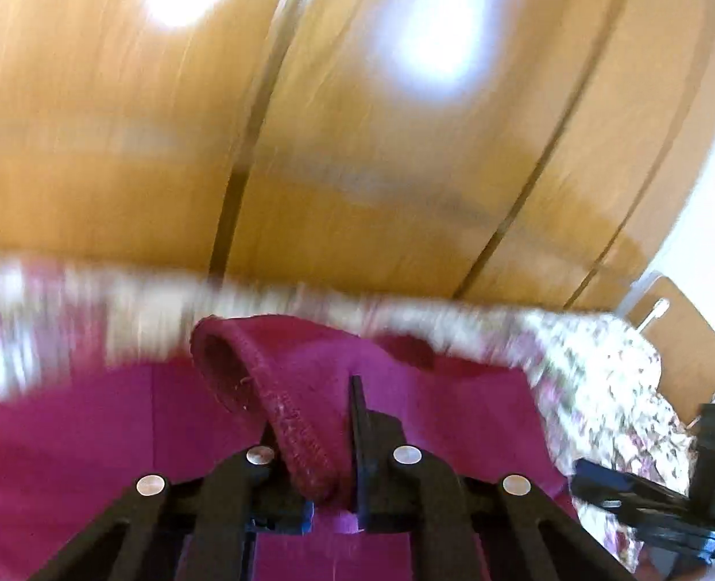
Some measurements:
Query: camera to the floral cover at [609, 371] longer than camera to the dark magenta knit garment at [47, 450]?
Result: Yes
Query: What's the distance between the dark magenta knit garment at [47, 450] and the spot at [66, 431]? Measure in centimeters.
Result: 1.9
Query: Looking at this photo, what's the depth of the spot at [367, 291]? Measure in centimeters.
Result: 51.4
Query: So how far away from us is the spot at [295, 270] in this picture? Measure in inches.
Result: 17.6
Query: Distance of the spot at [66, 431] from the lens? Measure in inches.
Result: 5.9
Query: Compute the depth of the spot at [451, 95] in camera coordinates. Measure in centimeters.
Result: 35.3
